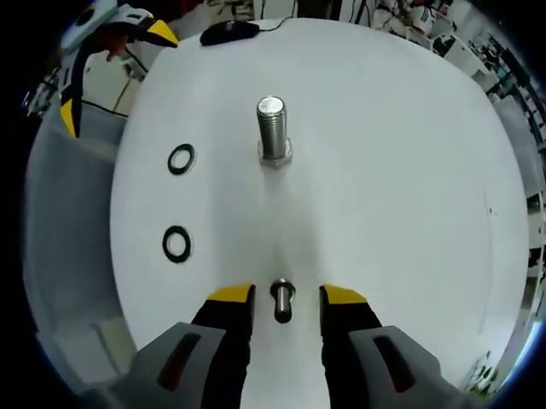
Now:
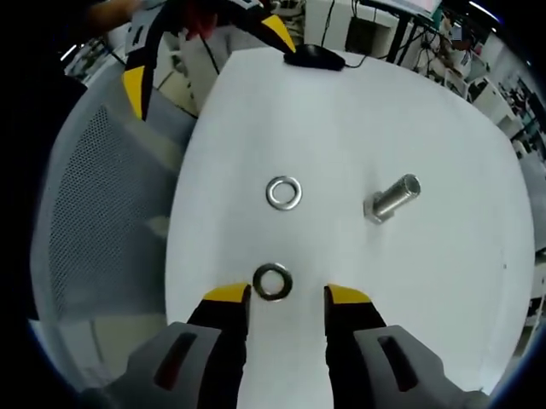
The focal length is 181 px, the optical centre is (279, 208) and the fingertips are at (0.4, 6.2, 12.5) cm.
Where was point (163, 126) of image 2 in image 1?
[102, 134]
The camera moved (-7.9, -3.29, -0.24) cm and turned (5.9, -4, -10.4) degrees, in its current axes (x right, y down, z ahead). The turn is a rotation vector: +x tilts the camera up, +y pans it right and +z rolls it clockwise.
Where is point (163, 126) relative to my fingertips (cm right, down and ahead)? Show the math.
Match in image 1: (102, 134)
Lens distortion: too large to triangulate
Depth ≈ 17.7 cm
Right of the camera ≈ -14.6 cm
Down from the camera ≈ -10.4 cm
From the fingertips = (right, down, depth) - fingertips = (-14.6, -10.4, 17.7) - (0.4, 6.2, 12.5) = (-15.0, -16.6, 5.2) cm
If I closed now, would that point be between the fingertips? no
